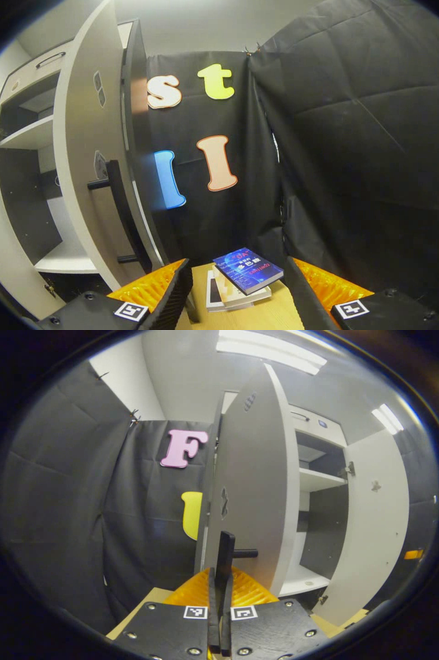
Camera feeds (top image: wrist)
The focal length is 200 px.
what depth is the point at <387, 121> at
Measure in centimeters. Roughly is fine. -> 38 centimeters
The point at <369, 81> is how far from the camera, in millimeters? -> 397 millimeters
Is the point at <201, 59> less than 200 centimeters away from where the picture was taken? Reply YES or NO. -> YES
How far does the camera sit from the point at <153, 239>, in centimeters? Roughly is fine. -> 38 centimeters
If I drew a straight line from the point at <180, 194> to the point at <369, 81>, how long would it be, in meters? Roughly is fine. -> 0.95 meters
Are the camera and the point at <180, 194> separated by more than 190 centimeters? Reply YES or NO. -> NO
